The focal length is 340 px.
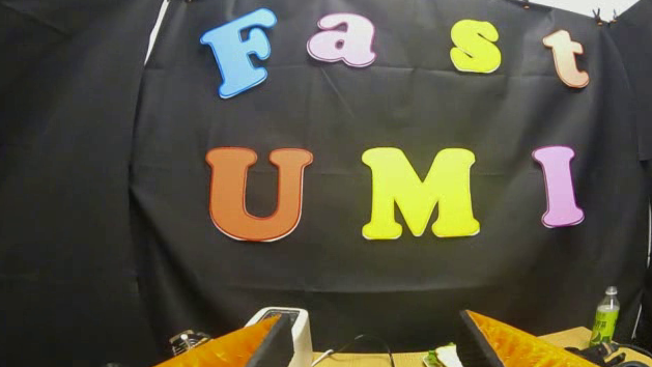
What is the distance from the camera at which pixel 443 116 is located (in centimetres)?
92.4

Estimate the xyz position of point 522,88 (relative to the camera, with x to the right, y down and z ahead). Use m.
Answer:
(0.620, -0.349, 0.884)

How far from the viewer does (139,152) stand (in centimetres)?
93.9

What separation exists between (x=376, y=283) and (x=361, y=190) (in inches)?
11.63

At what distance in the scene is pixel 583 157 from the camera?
805mm

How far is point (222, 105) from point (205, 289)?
2.097ft

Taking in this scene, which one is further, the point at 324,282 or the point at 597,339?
the point at 324,282

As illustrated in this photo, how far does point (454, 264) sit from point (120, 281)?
971mm

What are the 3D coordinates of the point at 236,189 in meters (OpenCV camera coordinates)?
(-0.260, 0.020, 0.937)

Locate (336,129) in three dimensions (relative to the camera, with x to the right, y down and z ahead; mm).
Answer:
(28, -181, 962)

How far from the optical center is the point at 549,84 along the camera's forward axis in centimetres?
86.1

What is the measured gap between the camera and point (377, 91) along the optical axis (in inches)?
37.87

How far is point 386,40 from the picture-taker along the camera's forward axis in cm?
98.0

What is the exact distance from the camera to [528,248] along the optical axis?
808mm

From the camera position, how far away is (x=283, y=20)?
1.047 metres

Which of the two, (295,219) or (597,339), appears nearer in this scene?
(597,339)

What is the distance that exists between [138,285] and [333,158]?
759 millimetres

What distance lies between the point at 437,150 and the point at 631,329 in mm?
1049

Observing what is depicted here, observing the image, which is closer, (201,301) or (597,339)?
(597,339)

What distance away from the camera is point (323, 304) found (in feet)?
2.772

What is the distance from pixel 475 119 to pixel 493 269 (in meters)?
0.510
